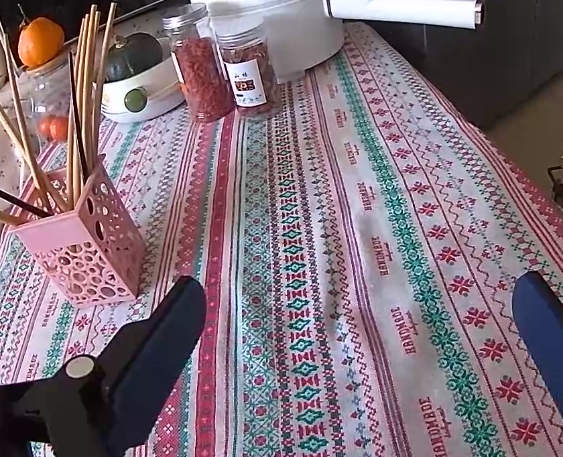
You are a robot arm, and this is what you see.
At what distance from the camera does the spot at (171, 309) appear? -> It's 3.9 in away.
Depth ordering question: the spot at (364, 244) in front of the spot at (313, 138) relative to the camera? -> Yes.
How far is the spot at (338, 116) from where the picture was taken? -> Estimated at 18.6 in.
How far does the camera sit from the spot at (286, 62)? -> The camera is 21.0 in from the spot at (286, 62).
